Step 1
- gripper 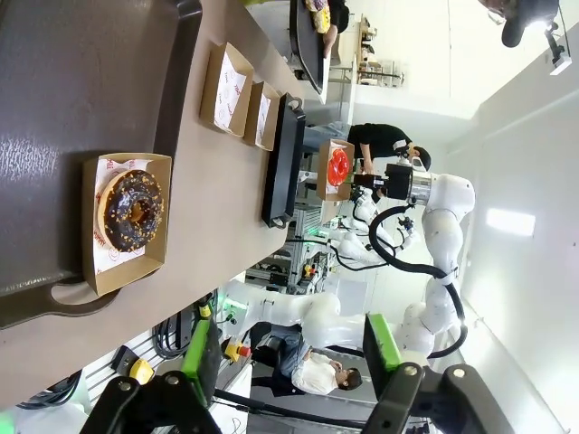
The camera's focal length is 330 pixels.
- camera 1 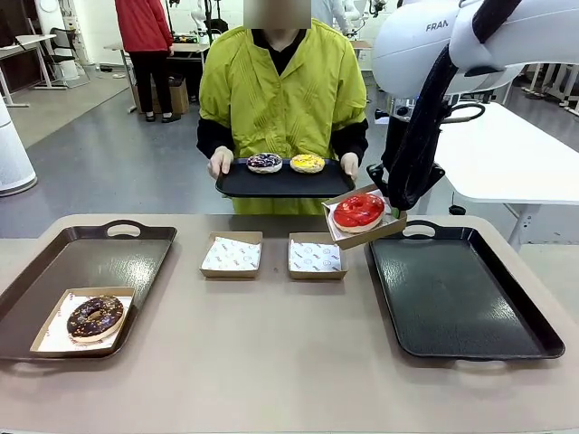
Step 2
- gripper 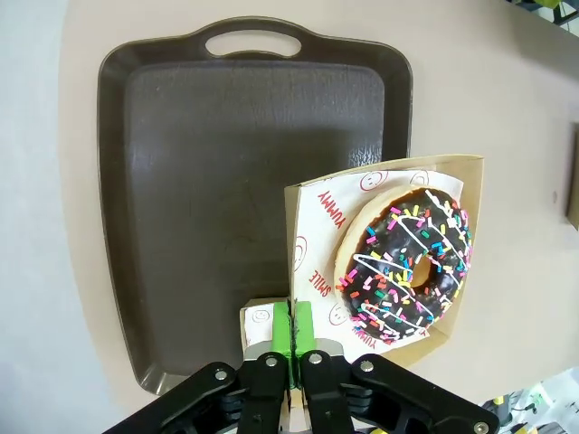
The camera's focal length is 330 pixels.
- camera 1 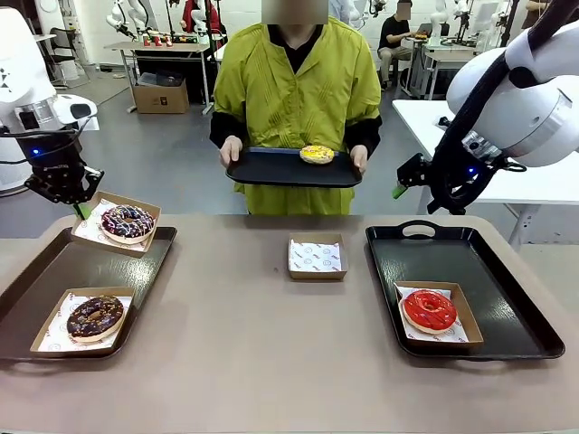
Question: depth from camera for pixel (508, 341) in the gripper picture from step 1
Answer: 2.37 metres.

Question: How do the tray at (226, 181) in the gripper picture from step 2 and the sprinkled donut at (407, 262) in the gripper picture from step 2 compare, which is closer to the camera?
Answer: The sprinkled donut.

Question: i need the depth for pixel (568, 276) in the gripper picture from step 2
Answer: 0.37 metres.

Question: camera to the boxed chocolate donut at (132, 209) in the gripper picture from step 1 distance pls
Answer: 0.34 metres.

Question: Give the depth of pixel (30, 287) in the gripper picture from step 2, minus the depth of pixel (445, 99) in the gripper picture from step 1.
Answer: -3.61 metres.

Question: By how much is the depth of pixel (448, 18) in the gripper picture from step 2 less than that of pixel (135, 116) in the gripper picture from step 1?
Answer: 0.08 metres.

